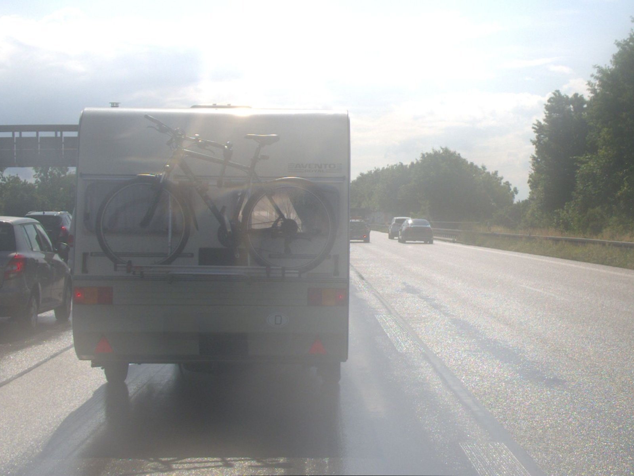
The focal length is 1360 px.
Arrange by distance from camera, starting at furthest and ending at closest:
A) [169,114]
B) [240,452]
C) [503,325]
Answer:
1. [503,325]
2. [169,114]
3. [240,452]

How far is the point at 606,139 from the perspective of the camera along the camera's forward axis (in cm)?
6257

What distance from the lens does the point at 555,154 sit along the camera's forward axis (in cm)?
7772

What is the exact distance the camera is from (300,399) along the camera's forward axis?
10.7 meters

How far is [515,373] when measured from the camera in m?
13.2

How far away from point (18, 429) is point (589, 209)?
57735 mm

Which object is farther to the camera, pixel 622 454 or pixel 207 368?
pixel 207 368

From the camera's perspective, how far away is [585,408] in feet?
35.3

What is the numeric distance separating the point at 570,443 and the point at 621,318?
11.7 meters

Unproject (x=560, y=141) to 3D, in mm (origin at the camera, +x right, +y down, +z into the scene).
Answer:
(13976, -5510, 77643)

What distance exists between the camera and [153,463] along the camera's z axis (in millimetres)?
8291

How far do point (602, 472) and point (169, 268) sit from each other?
11.7ft

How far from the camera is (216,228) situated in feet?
33.9

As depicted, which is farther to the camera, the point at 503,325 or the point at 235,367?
the point at 503,325

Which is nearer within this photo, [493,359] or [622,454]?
[622,454]

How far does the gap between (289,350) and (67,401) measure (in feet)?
5.93

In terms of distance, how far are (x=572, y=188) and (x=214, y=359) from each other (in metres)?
68.4

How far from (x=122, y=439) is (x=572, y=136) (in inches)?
2736

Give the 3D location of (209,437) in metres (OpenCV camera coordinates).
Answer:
(-0.75, 1.37, 9.42)

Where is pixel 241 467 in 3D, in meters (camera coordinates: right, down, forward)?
(-0.46, 1.39, 8.28)

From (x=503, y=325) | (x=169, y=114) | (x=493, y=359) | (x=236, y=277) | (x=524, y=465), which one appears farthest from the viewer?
(x=503, y=325)

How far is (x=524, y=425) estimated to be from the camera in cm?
1001

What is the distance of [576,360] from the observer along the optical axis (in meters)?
14.3
